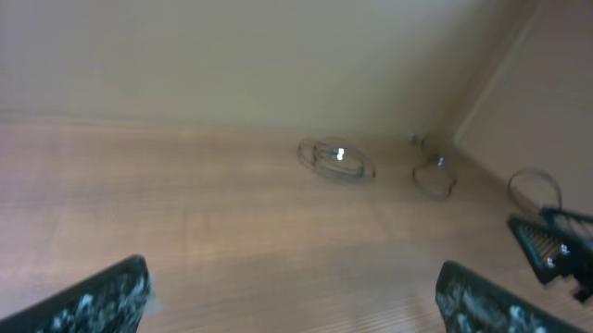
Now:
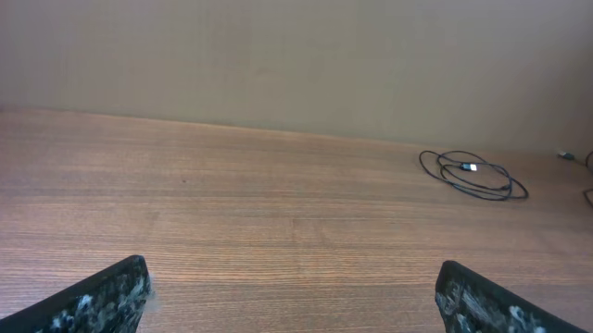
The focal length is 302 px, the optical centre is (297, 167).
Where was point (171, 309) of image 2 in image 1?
hidden
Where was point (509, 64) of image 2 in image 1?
[369, 68]
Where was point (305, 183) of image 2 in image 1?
[196, 176]
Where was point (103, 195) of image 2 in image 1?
out of view
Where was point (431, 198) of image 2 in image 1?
[301, 182]
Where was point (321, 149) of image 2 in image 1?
[215, 141]
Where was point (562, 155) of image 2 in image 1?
[411, 138]
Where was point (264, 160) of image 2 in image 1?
[160, 156]
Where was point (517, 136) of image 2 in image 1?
[378, 124]
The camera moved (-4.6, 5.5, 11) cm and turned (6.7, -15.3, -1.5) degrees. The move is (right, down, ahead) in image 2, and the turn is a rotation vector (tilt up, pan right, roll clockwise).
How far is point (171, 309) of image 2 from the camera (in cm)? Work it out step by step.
In image 1: hidden, so can't triangulate
Estimated depth ≈ 26.0 cm
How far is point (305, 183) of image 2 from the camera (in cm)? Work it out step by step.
In image 1: (196, 176)
Lens distortion: small
Corrected for the turn = (196, 176) rotated by (-6.7, 15.3, 1.5) degrees = (279, 209)
Parallax in x = 279 - 305 = -26 px
Pixels from centre = 279 - 297 = -18 px
Depth = (focal length · move right - pixels from centre · move ahead) / parallax = (302 · (-4.6) - (-18) · 11) / (-26) = (-1389.2 - (-198)) / (-26) = -1191.2 / (-26) = 45.8 cm
